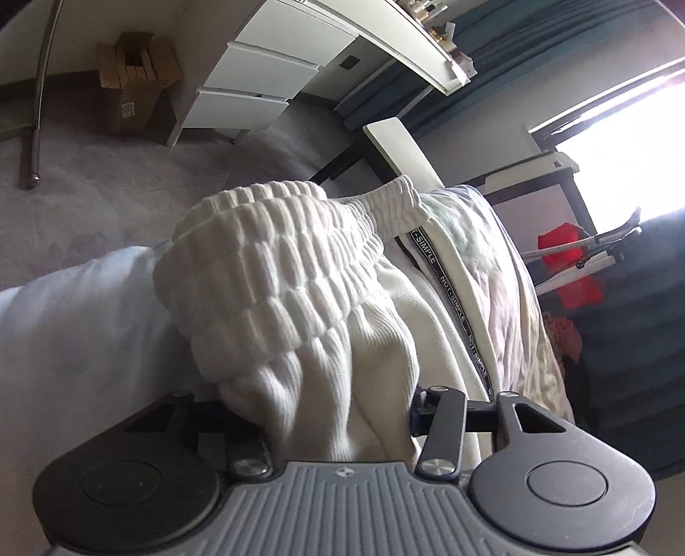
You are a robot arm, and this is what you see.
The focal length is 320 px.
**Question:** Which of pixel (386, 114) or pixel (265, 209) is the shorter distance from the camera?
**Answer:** It looks like pixel (265, 209) is nearer.

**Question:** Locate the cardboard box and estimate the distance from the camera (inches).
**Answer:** (133, 81), 23.9 inches

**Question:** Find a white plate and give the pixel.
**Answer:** I don't see a white plate.

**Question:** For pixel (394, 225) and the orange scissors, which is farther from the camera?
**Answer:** No orange scissors in view, so I can't say.

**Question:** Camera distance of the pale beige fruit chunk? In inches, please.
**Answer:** I can't see the pale beige fruit chunk here.

